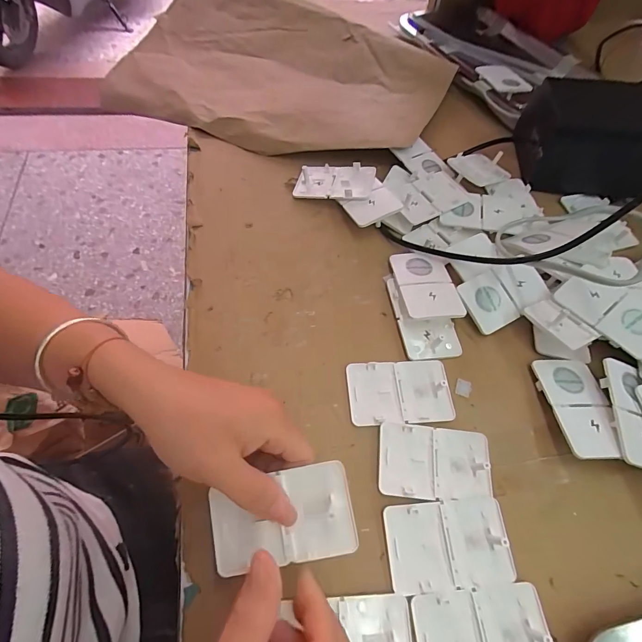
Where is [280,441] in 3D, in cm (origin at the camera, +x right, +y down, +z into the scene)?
(-2.5, 7.4, 22.0)

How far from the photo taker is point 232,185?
0.417 meters

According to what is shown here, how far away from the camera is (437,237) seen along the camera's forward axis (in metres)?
0.397

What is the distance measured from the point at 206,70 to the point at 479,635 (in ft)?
2.190

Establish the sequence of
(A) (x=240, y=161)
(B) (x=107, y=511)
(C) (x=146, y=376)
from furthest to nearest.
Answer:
1. (A) (x=240, y=161)
2. (B) (x=107, y=511)
3. (C) (x=146, y=376)

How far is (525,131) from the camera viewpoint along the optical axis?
47.3cm

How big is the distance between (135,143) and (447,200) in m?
1.684

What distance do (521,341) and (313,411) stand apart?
207mm

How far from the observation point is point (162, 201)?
1471 mm

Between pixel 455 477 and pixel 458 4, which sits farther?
pixel 458 4

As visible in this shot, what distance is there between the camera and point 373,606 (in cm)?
23.1

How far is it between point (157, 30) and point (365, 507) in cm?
71.2

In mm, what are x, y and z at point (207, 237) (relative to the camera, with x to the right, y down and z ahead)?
(-116, -86, 373)

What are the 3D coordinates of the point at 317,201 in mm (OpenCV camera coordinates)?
(-3, -133, 402)

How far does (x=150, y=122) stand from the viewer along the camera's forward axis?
1.575 meters

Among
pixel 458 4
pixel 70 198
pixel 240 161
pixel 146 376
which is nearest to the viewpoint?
pixel 146 376

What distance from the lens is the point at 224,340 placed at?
12.44 inches

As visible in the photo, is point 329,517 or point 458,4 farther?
point 458,4

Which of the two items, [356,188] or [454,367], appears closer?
[454,367]

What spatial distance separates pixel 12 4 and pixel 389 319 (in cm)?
251.1

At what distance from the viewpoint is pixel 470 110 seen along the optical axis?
540 millimetres

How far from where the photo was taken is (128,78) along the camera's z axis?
495mm

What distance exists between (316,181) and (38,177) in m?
1.632
